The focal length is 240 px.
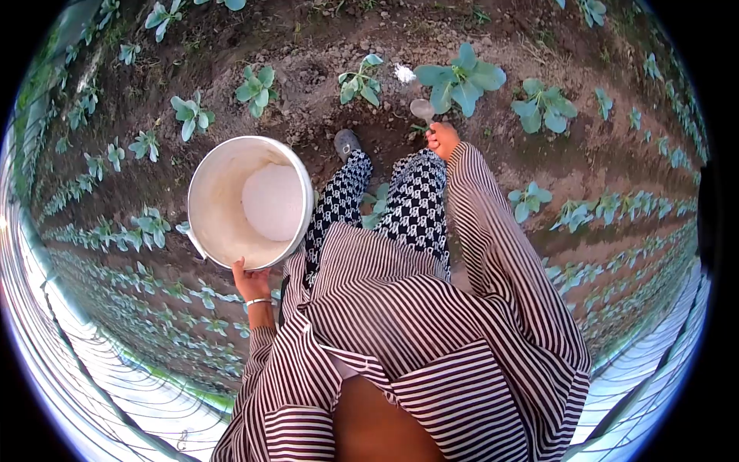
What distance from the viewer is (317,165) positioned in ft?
3.796

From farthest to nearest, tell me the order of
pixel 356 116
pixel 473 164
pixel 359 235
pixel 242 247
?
pixel 356 116 > pixel 242 247 > pixel 359 235 > pixel 473 164

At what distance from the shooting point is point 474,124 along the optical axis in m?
0.940

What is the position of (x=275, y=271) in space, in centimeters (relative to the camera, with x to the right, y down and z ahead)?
(-26.3, 16.9, 73.1)

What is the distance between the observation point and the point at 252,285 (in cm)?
46.5

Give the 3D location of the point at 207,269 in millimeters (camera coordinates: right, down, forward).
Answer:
(-1148, 382, 1539)

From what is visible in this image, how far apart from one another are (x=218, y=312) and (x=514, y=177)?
8.164 ft

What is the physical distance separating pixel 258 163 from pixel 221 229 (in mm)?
222

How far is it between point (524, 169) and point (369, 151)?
2.827 ft

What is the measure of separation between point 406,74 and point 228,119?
2.712 ft

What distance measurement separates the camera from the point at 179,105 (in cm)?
77.1

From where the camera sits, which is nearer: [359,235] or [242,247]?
[359,235]

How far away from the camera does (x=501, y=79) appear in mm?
630

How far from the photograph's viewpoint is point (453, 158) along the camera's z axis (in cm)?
44.5

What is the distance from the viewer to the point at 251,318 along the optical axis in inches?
16.87

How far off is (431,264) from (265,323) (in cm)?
36.0

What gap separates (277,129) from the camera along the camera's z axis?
3.351 feet

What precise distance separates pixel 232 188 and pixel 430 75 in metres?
0.788

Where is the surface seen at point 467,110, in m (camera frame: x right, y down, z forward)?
(0.435, -0.428, 0.780)

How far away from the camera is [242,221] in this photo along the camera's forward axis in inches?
28.87

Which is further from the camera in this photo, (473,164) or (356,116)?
(356,116)

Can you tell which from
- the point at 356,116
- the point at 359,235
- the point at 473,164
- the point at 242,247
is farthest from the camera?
the point at 356,116
